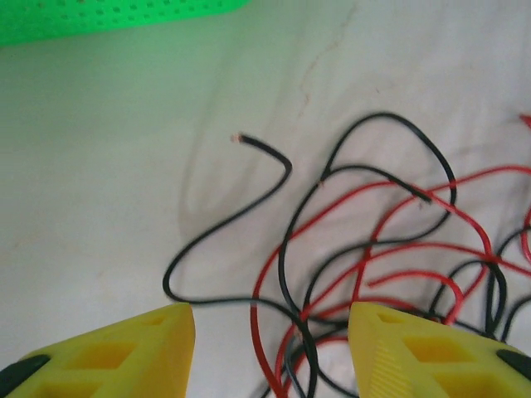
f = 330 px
the green basket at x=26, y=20 L-R distance from jaws	Left 10 cm
forward fingertip travel left to the green basket	8 cm
the green basket vert. offset from the gripper's centerline, wrist cam	Up 8 cm
